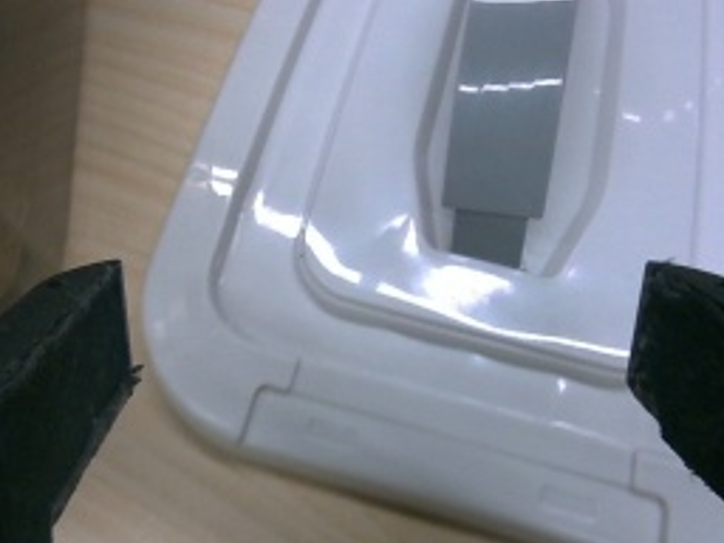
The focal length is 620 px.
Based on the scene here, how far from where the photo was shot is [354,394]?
147 millimetres

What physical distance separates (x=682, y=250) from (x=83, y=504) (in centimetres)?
16.8

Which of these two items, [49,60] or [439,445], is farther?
[49,60]

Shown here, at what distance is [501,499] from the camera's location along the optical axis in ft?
0.456

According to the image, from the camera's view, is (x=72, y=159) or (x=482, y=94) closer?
(x=482, y=94)

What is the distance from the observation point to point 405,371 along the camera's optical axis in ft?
0.496

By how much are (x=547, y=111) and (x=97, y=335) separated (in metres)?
0.113

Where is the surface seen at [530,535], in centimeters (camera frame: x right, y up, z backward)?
(3.7, -5.9, -14.1)

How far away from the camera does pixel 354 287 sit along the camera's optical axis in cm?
15.5

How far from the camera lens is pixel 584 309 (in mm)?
161

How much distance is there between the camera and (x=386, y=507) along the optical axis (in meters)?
0.146

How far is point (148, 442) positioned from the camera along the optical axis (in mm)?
150

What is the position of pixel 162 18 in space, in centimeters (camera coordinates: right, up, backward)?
(-6.9, 8.7, -20.4)

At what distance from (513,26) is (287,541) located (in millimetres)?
134

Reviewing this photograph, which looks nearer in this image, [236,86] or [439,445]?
[439,445]

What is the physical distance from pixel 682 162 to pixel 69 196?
18.1cm

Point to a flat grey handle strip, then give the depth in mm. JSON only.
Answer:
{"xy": [513, 80], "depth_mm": 148}

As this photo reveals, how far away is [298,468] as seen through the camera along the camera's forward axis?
0.146m
